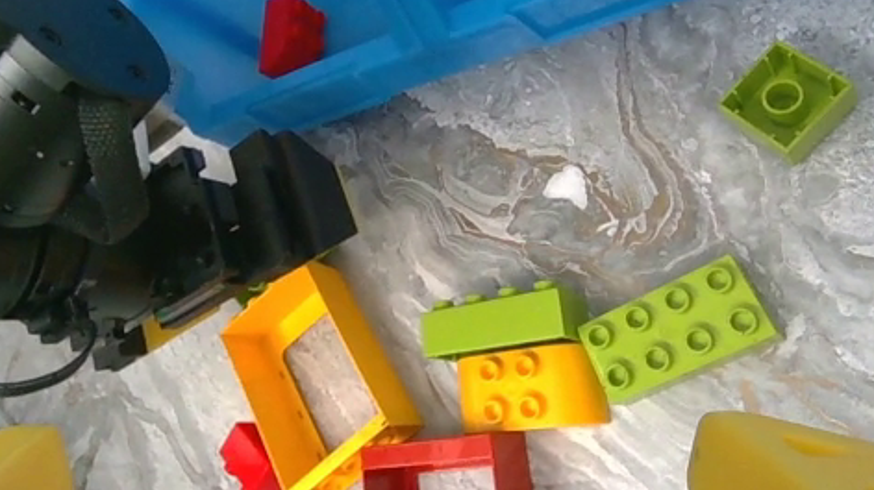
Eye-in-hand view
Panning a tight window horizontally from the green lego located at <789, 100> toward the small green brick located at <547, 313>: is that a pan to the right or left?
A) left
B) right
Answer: A
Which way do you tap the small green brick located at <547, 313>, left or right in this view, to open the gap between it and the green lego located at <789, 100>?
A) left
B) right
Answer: A
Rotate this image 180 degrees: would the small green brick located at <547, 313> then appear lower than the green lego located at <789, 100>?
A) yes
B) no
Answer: B
